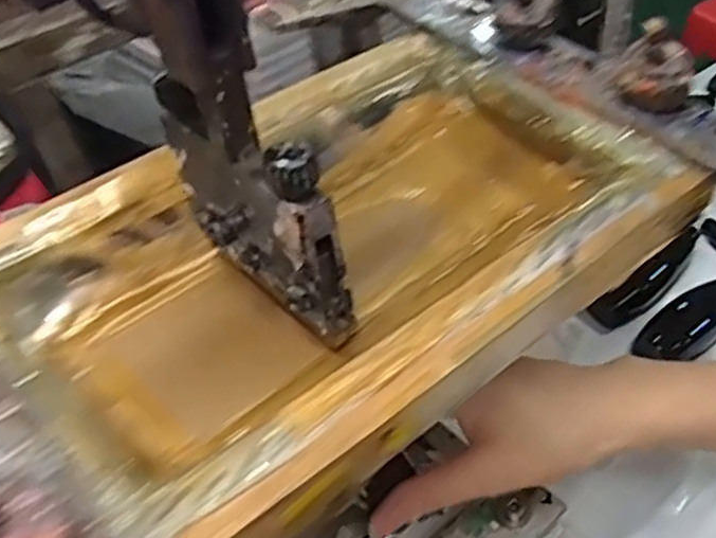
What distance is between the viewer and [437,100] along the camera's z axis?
361 millimetres

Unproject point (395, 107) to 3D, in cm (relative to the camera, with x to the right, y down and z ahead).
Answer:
(1.8, -7.2, 35.7)

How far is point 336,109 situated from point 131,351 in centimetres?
13.4

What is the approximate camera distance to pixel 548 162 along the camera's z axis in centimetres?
32.7

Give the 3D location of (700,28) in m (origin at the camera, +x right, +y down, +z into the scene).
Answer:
(0.790, -0.557, 1.742)

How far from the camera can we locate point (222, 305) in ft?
0.98

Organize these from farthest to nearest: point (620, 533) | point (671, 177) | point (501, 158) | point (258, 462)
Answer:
point (620, 533) → point (501, 158) → point (671, 177) → point (258, 462)

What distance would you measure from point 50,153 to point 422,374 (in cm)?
26.9

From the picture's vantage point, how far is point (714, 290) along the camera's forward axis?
0.52 metres

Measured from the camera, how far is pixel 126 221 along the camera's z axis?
30.6 centimetres

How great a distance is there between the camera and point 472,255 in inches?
11.77

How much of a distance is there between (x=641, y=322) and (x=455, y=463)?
255mm

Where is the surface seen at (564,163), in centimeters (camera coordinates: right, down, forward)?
(8.7, -4.4, 32.3)

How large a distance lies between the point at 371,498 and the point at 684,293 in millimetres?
305

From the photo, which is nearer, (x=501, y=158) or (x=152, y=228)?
(x=152, y=228)

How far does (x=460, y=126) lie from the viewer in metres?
0.35

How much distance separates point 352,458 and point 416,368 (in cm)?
3.3

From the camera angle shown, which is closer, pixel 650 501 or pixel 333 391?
pixel 333 391

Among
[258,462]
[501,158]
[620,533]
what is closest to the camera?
[258,462]

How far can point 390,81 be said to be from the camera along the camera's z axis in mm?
360

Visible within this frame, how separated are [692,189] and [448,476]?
0.504 ft

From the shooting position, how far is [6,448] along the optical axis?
0.23 metres

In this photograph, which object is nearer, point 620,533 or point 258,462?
point 258,462
